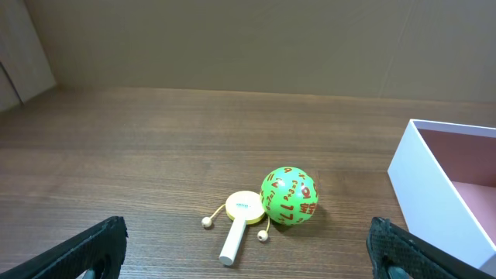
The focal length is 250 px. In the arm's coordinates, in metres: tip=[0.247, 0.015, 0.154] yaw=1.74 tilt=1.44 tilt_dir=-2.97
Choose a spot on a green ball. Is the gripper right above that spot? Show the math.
Green ball: pixel (289, 196)
Where the gripper would land: below the picture
Gap right in the picture ~ 0.046 m
Gap up in the picture ~ 0.124 m
Picture right, in the arm's axes = (cos(yaw), sin(yaw)) = (cos(1.74), sin(1.74)) = (-0.168, 0.986)
Picture up, in the arm's axes = (-sin(yaw), cos(yaw)) = (-0.986, -0.168)
Move = gap right * picture right + gap up * picture up = 0.046 * (-0.168, 0.986) + 0.124 * (-0.986, -0.168) = (-0.130, 0.025) m
Target = tip + move = (0.247, 0.015) + (-0.130, 0.025) = (0.117, 0.040) m
Length of the move = sqrt((-0.130)**2 + 0.025**2) = 0.132 m
Lined up (within 0.02 m)? 0.132 >= 0.02, so no
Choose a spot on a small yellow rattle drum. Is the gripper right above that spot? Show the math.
Small yellow rattle drum: pixel (242, 213)
Where the gripper would land: below the picture
Gap right in the picture ~ -0.004 m
Gap up in the picture ~ 0.139 m
Picture right, in the arm's axes = (cos(yaw), sin(yaw)) = (cos(1.74), sin(1.74)) = (-0.168, 0.986)
Picture up, in the arm's axes = (-sin(yaw), cos(yaw)) = (-0.986, -0.168)
Move = gap right * picture right + gap up * picture up = -0.004 * (-0.168, 0.986) + 0.139 * (-0.986, -0.168) = (-0.136, -0.027) m
Target = tip + move = (0.247, 0.015) + (-0.136, -0.027) = (0.111, -0.012) m
Length of the move = sqrt((-0.136)**2 + (-0.027)**2) = 0.139 m
Lined up (within 0.02 m)? 0.139 >= 0.02, so no
